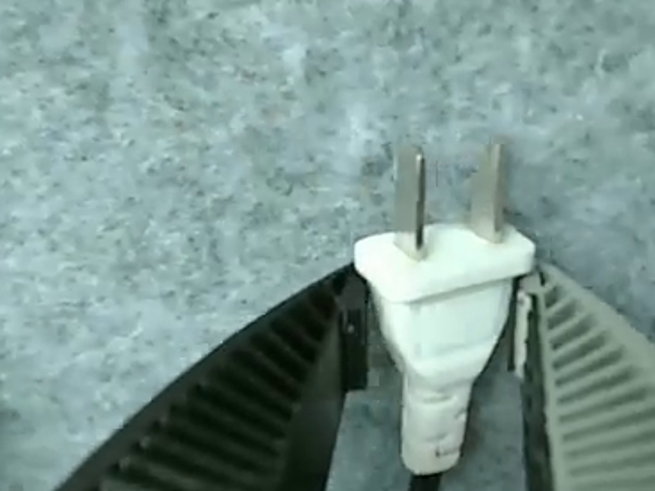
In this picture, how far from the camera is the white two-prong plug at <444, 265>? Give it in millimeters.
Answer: About 113 millimeters
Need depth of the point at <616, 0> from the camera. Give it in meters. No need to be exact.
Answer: About 0.10 meters
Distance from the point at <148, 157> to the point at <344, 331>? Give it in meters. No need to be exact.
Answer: About 0.04 meters
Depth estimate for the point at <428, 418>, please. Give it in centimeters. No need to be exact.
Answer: About 12 centimeters
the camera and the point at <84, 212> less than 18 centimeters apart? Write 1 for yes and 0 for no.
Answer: 1
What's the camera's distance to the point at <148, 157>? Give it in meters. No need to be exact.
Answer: About 0.12 meters
